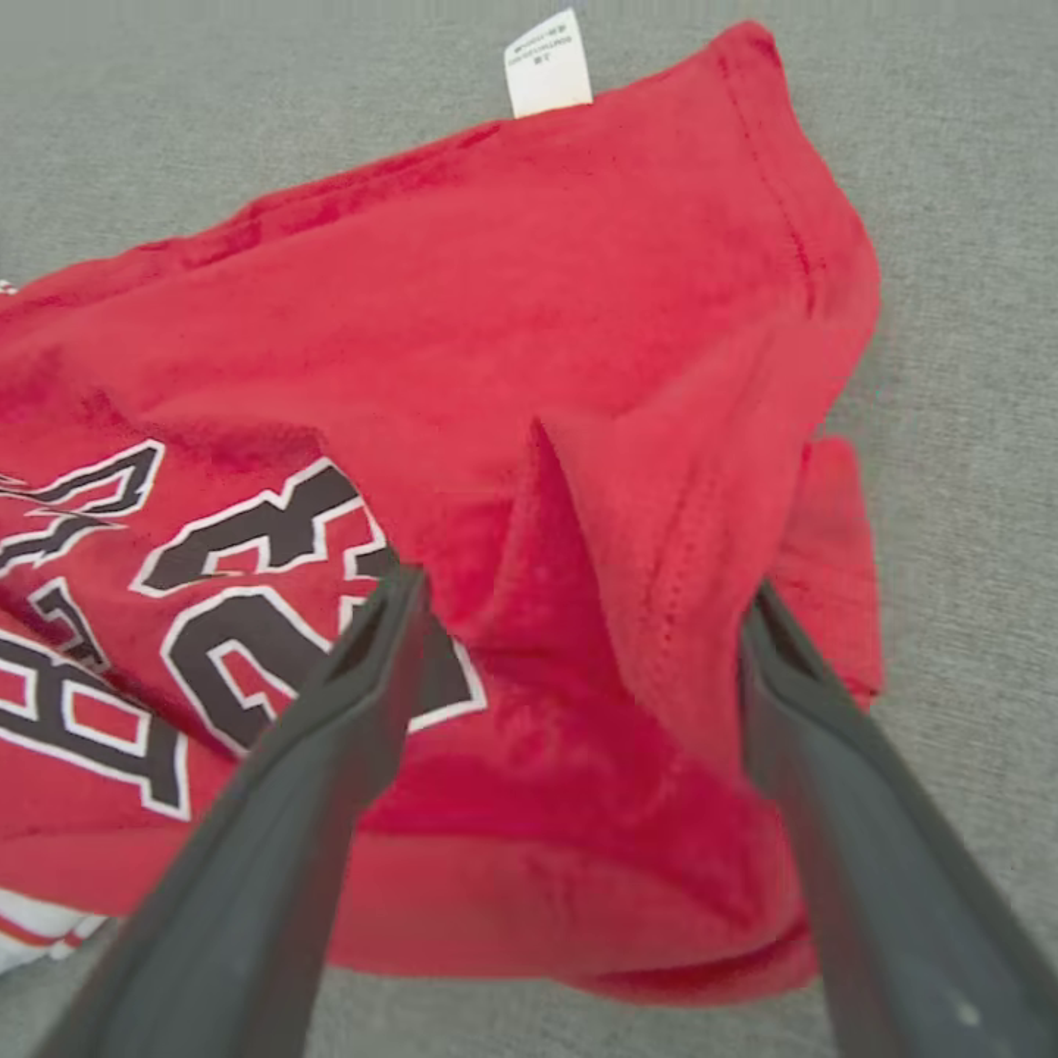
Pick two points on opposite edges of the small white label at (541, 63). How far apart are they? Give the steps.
Real size ~ 2.5 cm
Endpoints: (506, 71), (584, 55)
Size in pixels = sqrt((584 - 506)**2 + (71 - 55)**2) = 80 px
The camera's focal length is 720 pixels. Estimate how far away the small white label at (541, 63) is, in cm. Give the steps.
Depth = focal length * real size / size in pixels = 720 * 2.5 / 80 = 22.5 cm
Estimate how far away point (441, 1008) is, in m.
0.15
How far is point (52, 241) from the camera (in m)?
0.27
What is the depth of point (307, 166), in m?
0.26
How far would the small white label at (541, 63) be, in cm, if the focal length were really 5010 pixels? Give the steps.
Depth = focal length * real size / size in pixels = 5010 * 2.5 / 80 = 156.6 cm
